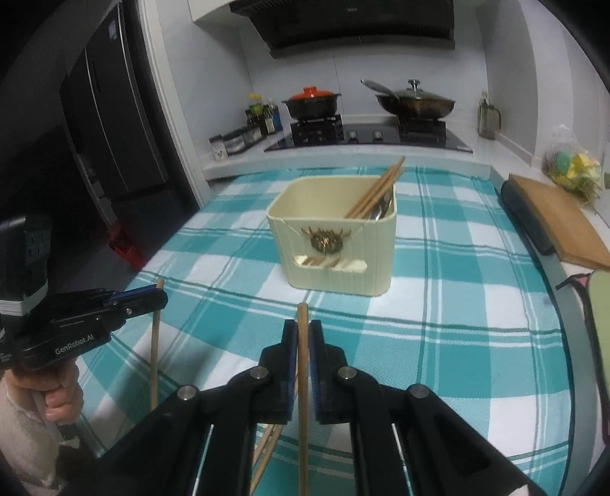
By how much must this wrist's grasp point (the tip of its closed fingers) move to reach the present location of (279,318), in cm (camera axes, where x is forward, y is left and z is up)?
(18.9, 3.1, -4.0)

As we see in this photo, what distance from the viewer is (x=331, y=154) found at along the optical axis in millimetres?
652

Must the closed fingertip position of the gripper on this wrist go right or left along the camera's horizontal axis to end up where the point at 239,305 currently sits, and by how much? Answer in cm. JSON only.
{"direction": "left", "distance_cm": 9.7}

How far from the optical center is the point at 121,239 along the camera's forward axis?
4.757ft

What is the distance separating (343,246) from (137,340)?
0.380 metres

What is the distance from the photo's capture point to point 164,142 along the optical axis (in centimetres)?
70.3

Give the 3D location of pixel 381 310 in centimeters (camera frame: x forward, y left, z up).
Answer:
(29.8, -10.8, -6.2)

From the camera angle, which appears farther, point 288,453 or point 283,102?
point 283,102

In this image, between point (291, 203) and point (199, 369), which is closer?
point (199, 369)

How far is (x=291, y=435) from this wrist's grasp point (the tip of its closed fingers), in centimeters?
16.0

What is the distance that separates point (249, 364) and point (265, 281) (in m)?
0.147

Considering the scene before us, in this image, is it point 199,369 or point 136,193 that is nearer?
point 199,369

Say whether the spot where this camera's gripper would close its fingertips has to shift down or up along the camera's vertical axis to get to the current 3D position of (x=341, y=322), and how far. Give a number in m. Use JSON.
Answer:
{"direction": "down", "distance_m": 0.040}

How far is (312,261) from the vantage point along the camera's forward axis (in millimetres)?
311

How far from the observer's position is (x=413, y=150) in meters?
0.587

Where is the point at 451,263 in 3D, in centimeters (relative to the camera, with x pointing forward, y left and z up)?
(32.4, -24.3, 0.0)

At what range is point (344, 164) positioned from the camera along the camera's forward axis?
659mm

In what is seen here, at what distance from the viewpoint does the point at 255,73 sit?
962 millimetres

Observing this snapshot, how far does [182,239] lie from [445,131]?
94.4cm

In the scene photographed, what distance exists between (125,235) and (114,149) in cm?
85.1

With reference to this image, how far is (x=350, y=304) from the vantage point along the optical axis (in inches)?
12.39

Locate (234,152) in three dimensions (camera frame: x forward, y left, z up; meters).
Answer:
(0.885, 0.282, 0.471)

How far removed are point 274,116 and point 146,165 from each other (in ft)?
2.287

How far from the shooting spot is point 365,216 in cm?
30.4

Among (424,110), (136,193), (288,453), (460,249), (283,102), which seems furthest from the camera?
(136,193)

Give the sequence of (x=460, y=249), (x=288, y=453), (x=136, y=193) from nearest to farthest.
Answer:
(x=288, y=453) → (x=460, y=249) → (x=136, y=193)

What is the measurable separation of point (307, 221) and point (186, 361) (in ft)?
0.839
